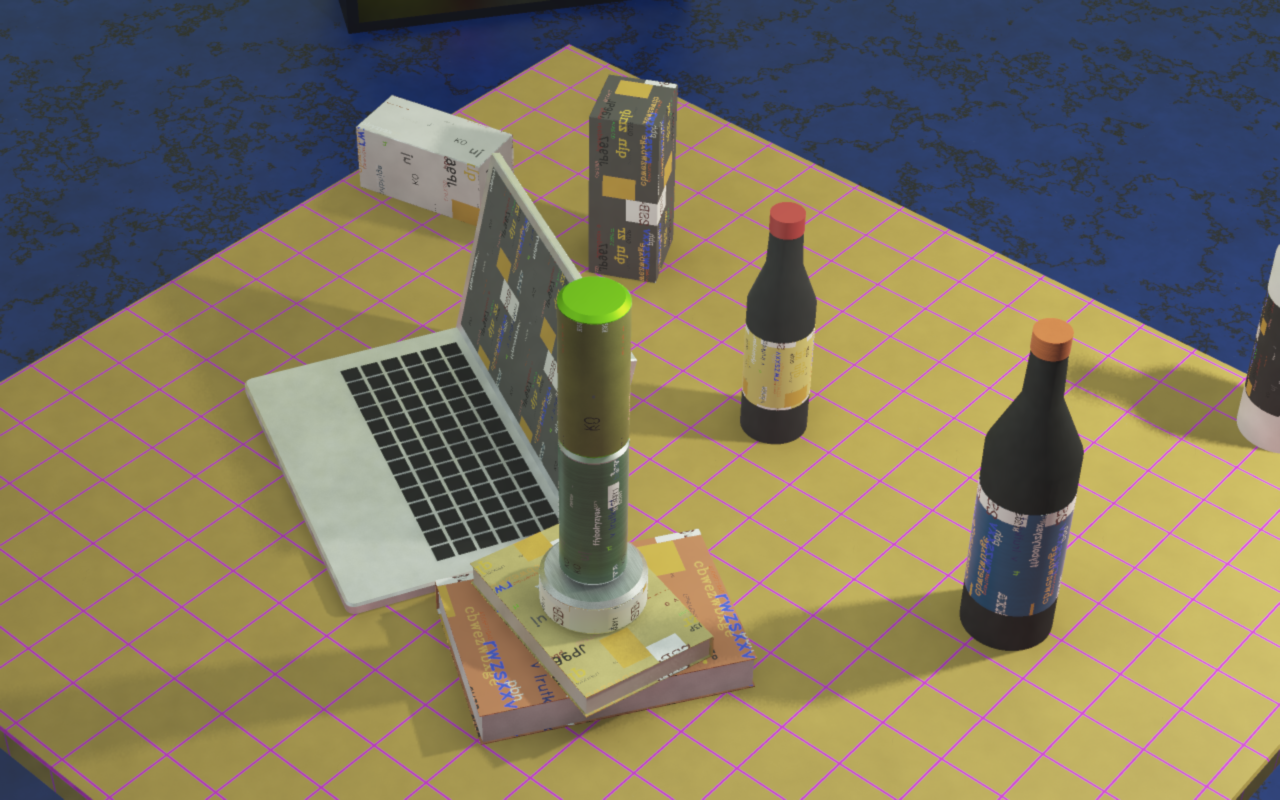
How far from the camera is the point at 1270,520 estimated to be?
2040 millimetres

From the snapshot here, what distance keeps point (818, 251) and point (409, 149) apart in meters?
0.411

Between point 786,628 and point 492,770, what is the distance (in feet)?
0.910

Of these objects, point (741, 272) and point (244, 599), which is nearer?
point (244, 599)

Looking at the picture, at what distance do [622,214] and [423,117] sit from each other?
0.836 feet

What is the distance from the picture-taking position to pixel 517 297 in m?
2.069

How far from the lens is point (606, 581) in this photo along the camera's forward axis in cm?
183.5

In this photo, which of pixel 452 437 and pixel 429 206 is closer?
pixel 452 437

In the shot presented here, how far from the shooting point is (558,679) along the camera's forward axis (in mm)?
1838

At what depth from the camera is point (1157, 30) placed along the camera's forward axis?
12.374ft

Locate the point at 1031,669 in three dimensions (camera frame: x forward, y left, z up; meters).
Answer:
(1.904, -0.313, -0.215)

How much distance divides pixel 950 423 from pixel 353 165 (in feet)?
5.053

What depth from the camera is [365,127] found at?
7.679ft

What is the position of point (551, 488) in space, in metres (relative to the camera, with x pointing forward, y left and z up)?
(2.037, 0.076, -0.076)

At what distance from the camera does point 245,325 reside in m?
2.219

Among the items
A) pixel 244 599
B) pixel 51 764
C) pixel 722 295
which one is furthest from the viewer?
pixel 722 295

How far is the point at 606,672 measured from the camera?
181.9 cm
